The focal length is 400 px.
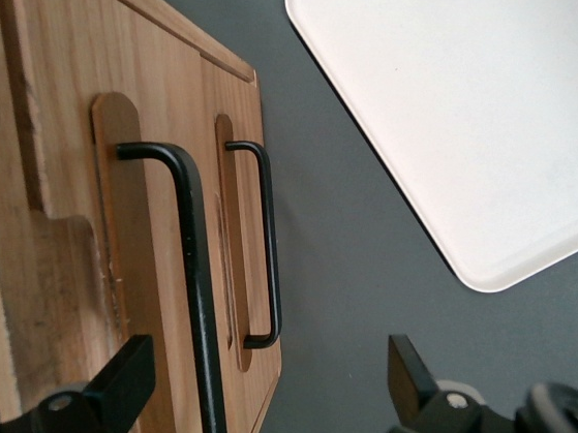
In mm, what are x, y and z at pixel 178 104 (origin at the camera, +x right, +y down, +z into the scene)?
(-65, -66, 232)

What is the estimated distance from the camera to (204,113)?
10.64 inches

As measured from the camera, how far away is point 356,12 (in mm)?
390

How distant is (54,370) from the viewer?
0.137m

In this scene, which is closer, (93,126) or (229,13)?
(93,126)

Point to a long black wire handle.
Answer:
(195, 300)

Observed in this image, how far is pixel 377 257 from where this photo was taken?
0.429 metres

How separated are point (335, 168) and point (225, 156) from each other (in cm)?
15.4

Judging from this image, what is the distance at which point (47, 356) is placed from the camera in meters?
0.134

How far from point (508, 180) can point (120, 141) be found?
1.193ft

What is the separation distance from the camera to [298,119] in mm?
420

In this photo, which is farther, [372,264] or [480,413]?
[372,264]

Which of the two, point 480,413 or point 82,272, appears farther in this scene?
point 82,272

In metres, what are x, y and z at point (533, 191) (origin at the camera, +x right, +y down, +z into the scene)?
(0.240, -0.024, 0.387)

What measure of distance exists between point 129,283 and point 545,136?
0.391 m

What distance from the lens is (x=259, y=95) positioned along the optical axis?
1.365 feet

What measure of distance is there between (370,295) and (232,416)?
0.659 ft

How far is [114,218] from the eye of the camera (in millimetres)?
162
